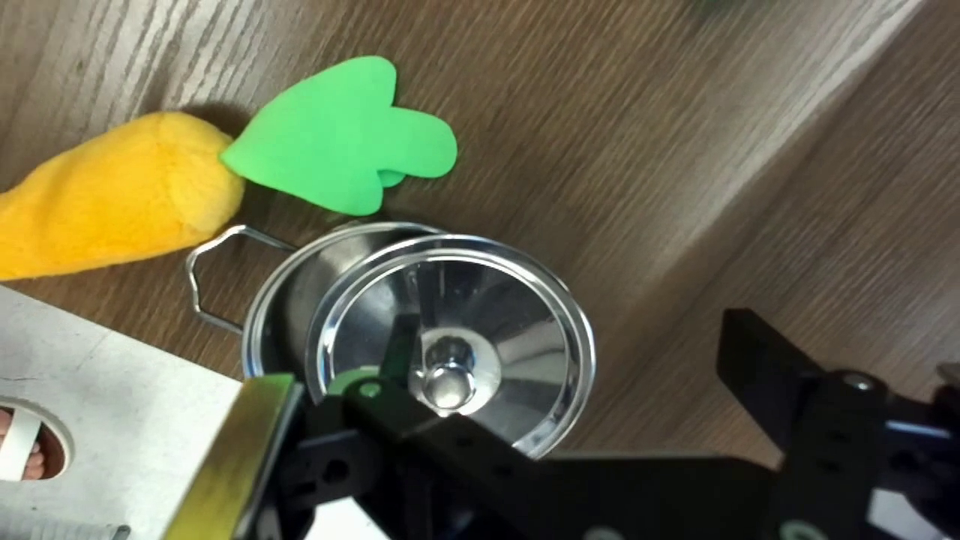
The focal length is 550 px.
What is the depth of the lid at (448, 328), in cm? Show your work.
Actual size: about 9.2 cm
Edge pixels: (330, 292), (593, 373)
Size in the image = sqrt((593 - 330)^2 + (373 - 292)^2) = 275 px
Distance from the camera = focal length * actual size / size in the image = 550 * 9.2 / 275 = 18.4 cm
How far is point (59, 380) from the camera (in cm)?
103.6
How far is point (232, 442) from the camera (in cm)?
9.4
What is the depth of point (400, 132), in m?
0.181
